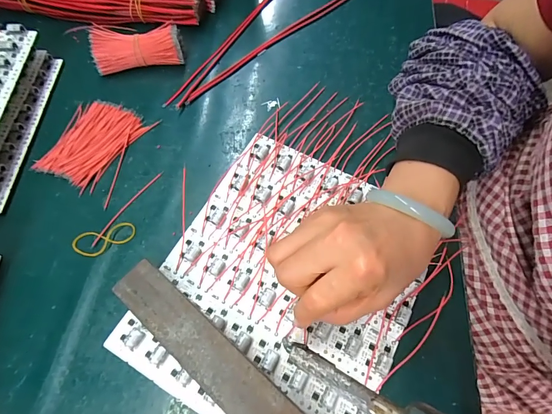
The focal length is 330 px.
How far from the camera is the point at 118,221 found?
12.49 inches

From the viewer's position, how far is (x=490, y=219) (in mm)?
315

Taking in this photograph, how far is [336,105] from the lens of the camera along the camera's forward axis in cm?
36.6

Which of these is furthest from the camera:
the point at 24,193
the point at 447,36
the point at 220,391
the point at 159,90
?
the point at 159,90

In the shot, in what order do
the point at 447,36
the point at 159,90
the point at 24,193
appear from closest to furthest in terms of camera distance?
the point at 447,36 → the point at 24,193 → the point at 159,90

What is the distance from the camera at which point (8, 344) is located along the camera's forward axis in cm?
27.2

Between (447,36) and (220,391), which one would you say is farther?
(447,36)

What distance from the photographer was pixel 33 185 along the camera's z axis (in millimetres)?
334

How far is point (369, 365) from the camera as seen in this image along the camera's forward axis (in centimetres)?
25.7

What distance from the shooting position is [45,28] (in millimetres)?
433

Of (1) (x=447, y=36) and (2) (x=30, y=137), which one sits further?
(2) (x=30, y=137)

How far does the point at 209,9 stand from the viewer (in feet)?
1.443

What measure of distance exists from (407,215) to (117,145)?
0.961 feet

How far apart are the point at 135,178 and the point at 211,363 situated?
198 millimetres

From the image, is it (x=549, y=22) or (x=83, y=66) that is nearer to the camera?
(x=549, y=22)

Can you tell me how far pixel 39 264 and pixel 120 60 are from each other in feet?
0.787

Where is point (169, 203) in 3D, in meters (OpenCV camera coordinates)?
(-0.103, -0.004, 0.323)

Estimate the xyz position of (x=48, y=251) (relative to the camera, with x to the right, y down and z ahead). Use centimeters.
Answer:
(-20.7, 4.1, 30.3)

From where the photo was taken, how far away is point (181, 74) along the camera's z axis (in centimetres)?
39.8

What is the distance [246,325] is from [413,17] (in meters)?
0.420

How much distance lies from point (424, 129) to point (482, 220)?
12.3cm

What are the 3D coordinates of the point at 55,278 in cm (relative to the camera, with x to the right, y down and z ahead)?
(-19.3, 6.3, 29.3)

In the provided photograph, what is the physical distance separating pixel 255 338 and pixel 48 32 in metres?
0.461
